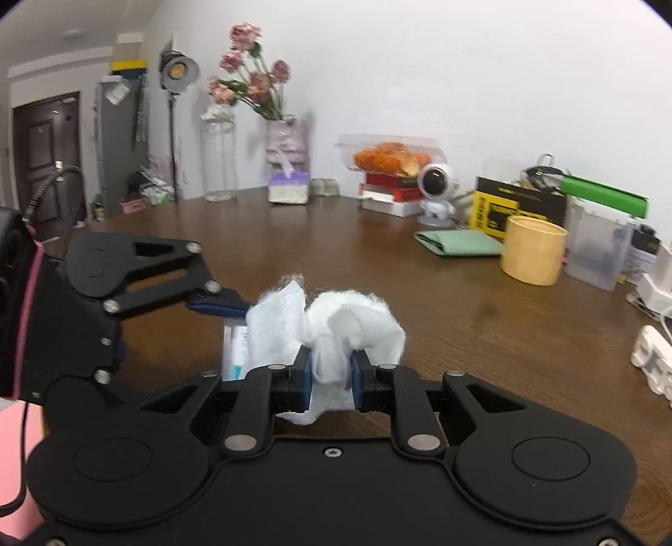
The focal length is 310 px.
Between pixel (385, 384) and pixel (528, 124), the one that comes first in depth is pixel (385, 384).
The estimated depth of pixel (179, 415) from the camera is 6.2 centimeters.
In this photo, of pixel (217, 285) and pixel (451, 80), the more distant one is pixel (451, 80).
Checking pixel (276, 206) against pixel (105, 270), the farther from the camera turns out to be pixel (276, 206).
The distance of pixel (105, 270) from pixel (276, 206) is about 65.4 centimeters.
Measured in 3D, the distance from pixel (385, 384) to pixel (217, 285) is 12.3 centimeters.
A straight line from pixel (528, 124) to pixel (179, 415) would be 72.1 centimeters long.
